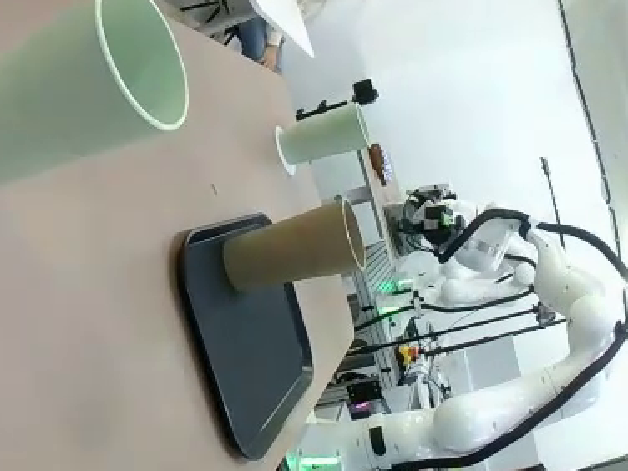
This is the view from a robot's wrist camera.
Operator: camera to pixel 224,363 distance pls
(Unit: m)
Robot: Maybe 0.669 m.
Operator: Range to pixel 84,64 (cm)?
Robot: The camera is 25.2 cm from pixel 84,64.
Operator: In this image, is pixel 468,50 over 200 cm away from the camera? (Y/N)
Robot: Y
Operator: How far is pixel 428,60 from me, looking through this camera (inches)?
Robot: It's about 141.6 in away.
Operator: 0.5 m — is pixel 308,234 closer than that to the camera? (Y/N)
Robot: N
